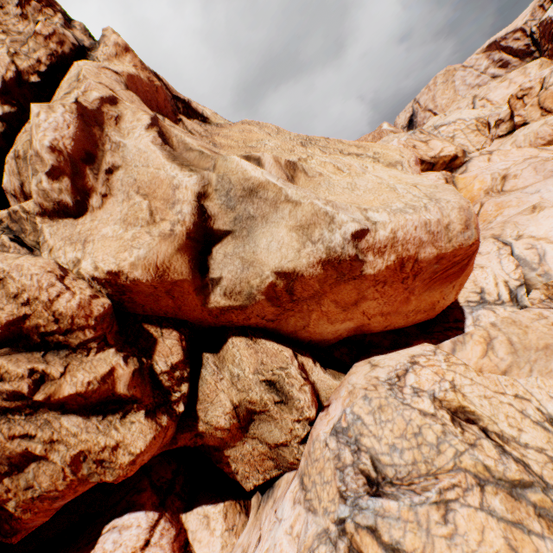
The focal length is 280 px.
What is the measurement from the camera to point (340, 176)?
8.11 metres

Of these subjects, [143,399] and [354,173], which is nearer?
[143,399]

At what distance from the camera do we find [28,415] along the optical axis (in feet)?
19.6

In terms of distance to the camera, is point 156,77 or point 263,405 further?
point 156,77

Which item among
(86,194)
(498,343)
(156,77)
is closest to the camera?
(86,194)

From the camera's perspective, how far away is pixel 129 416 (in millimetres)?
6707

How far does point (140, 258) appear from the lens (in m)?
6.20

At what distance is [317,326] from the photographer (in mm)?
8312

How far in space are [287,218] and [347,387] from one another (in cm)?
514

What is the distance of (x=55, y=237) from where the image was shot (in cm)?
660

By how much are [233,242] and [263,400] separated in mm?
4594

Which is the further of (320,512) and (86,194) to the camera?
(86,194)

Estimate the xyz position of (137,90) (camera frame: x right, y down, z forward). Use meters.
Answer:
(-5.36, -7.20, 10.69)

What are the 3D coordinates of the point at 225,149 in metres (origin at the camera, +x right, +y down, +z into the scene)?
(-2.31, -5.71, 12.40)

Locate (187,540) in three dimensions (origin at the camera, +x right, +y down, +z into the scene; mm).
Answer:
(-3060, 9122, 9555)

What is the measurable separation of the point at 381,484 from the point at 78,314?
24.1ft

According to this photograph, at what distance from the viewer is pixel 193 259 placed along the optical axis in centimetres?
682

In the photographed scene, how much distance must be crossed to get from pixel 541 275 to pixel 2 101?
62.6 ft

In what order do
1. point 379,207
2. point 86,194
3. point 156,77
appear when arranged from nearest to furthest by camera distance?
1. point 379,207
2. point 86,194
3. point 156,77

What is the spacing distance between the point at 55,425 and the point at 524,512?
9.54 meters

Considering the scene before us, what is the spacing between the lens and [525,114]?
31.6 meters

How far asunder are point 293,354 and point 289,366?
51 centimetres

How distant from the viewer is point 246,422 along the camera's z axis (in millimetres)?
8508
